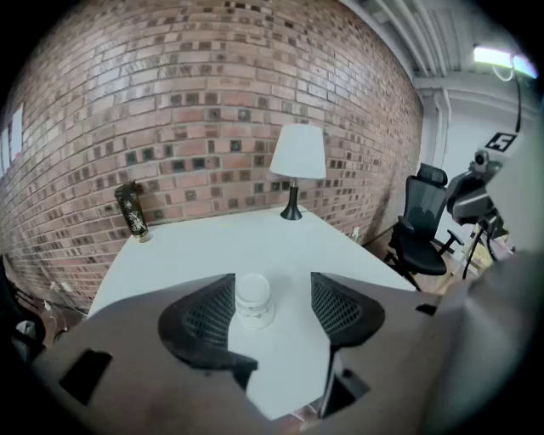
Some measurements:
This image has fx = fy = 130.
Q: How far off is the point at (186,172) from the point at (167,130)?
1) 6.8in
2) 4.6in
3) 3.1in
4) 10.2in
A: 1)
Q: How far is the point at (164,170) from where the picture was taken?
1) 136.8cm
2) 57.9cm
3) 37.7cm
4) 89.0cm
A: 3)
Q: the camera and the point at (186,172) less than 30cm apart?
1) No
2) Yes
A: 1)
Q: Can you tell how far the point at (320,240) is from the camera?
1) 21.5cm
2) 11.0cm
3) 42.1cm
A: 3)
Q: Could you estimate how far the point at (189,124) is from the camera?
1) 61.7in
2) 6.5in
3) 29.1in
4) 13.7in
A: 4)
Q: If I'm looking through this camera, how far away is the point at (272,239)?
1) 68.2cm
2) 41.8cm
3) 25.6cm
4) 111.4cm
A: 2)
